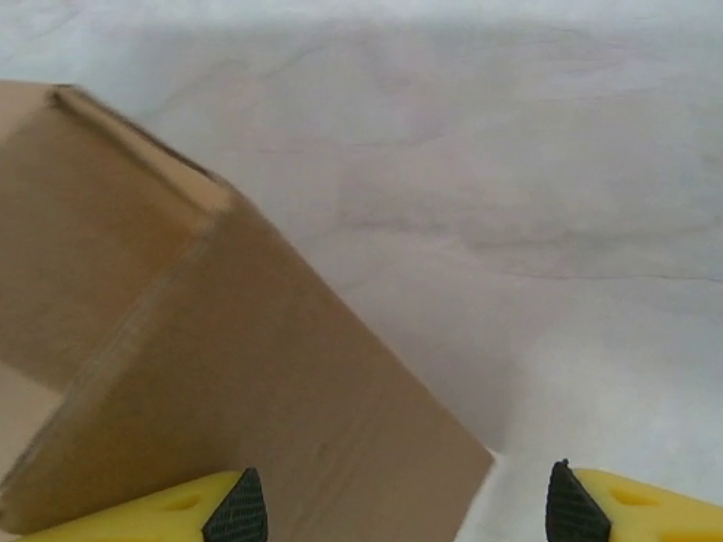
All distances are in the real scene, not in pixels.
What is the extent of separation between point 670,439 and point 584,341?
0.137ft

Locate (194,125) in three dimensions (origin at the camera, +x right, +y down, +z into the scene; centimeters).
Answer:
(-9.7, -8.5, 34.4)

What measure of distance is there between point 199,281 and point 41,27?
50.2 cm

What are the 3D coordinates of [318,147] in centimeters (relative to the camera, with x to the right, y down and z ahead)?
(-2.1, -6.1, 29.0)

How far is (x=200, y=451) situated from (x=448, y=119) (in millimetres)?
200

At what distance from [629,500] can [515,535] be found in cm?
13.0

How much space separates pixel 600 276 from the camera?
202mm

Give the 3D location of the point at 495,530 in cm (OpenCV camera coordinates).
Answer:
(4.6, 8.9, 19.3)

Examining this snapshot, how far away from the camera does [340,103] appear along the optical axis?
0.29 m

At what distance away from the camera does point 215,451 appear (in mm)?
95

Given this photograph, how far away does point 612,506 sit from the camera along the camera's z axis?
2.84 inches

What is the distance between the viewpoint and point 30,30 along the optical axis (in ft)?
1.60

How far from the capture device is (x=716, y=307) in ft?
0.59

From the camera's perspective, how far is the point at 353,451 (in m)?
0.13

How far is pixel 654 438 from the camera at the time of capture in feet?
0.58

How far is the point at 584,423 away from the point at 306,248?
0.475 ft

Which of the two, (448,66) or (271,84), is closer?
(448,66)

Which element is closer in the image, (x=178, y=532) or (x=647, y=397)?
(x=178, y=532)

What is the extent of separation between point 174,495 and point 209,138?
0.918 ft

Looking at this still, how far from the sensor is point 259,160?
308mm

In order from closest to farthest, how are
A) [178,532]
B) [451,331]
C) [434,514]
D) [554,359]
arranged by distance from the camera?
[178,532] → [434,514] → [554,359] → [451,331]

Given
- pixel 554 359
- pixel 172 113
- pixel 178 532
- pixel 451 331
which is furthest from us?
pixel 172 113
